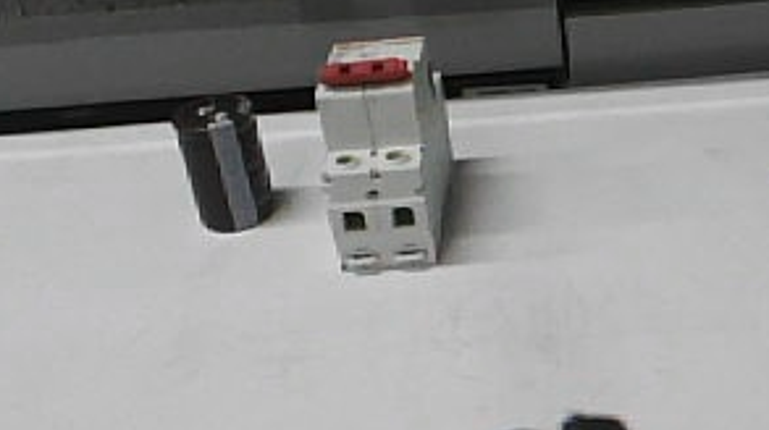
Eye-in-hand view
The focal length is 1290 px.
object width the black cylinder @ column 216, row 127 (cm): 2.7
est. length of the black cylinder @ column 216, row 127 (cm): 5.2
